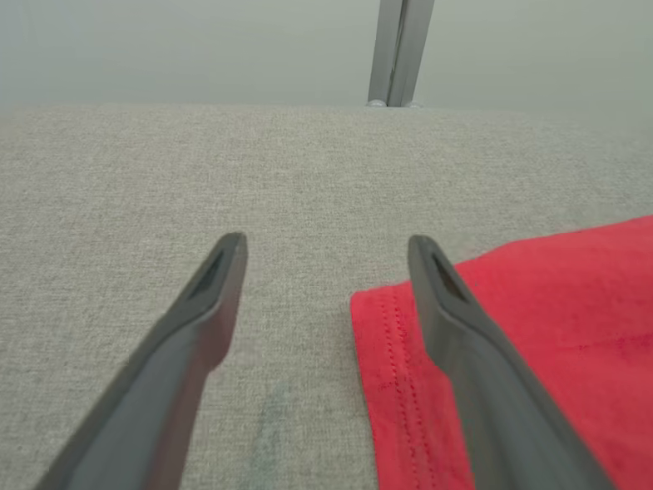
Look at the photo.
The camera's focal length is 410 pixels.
What's the camera's distance to the spot at pixel (435, 32)?
A: 57.6cm
B: 93.3cm
A
What's the depth of the spot at pixel (81, 142) in this frame?
A: 16.6cm
B: 6.4cm
C: 26.9cm
D: 10.3cm
C
quick q: the spot at pixel (67, 23) farther from cam than the spot at pixel (537, 443)?
A: Yes
B: No
A
